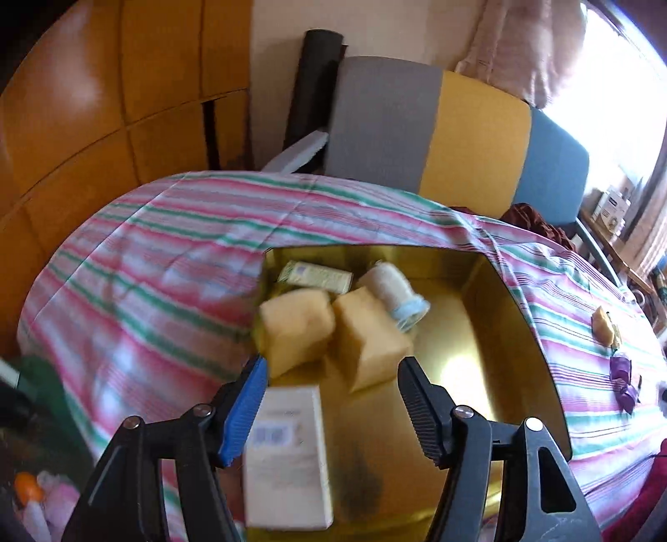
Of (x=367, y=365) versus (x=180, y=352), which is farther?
(x=180, y=352)

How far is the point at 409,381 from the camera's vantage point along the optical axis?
0.10m

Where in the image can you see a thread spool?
[394, 292]

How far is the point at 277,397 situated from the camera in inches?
6.18

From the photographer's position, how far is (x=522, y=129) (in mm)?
601

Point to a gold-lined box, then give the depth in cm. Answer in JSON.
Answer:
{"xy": [492, 300], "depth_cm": 27.4}

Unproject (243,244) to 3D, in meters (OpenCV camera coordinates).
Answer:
(-0.125, -0.068, 0.343)

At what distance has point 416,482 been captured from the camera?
0.530 ft

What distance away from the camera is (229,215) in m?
0.39

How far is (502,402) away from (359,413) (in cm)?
15.7

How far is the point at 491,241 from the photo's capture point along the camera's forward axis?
1.218 ft

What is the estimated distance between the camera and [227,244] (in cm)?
34.0

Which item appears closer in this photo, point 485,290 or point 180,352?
point 180,352

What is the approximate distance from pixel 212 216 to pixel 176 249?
0.306 ft

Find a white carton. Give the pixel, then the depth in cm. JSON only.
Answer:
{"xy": [288, 454], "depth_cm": 13.2}

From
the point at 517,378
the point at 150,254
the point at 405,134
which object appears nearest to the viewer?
the point at 517,378

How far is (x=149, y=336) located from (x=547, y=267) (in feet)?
2.13

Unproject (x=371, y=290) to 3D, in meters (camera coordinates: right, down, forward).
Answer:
(0.039, -0.002, 0.251)

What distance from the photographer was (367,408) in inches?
8.15

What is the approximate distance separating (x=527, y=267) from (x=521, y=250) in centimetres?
4.3
